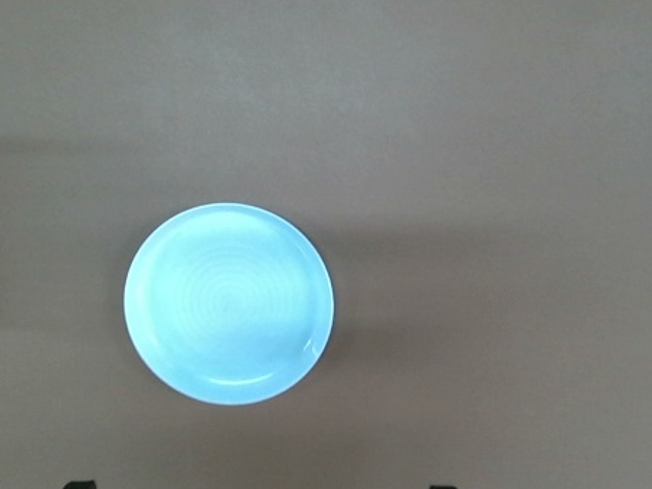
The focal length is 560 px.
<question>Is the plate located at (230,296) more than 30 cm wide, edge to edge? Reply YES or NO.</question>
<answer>NO</answer>
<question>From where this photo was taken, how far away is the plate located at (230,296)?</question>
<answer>~513 mm</answer>
